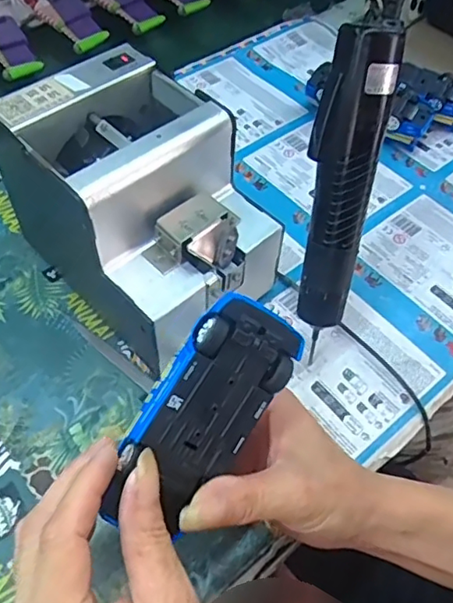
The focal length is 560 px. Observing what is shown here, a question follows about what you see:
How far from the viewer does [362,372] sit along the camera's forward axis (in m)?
0.429

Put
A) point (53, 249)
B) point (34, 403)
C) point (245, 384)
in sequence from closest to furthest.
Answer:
point (245, 384) → point (34, 403) → point (53, 249)

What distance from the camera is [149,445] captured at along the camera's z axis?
0.277 metres

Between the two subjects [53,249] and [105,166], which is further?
[53,249]

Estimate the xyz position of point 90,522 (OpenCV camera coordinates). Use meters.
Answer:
(-0.059, 0.095, 0.250)

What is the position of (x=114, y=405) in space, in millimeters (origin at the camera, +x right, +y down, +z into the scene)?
(-81, 74, 408)

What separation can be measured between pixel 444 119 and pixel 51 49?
45.9cm

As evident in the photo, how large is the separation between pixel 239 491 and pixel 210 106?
0.816 feet

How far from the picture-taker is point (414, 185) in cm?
54.9

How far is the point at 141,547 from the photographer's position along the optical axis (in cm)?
25.5

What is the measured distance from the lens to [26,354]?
428mm

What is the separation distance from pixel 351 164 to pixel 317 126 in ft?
0.101

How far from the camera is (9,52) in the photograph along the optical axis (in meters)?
0.631

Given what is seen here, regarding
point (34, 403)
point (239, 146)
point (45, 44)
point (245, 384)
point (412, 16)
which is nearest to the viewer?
point (245, 384)

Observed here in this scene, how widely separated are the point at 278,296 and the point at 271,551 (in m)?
0.193

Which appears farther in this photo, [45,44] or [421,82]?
[45,44]

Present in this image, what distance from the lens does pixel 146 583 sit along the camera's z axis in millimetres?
251

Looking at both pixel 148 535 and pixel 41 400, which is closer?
pixel 148 535

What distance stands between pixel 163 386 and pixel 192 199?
6.01 inches

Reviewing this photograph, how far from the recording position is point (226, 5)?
2.593 ft

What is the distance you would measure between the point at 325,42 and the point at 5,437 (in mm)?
601

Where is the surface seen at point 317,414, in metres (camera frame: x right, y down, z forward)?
(0.066, 0.081, 0.410)

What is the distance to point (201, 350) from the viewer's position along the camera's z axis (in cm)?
27.6
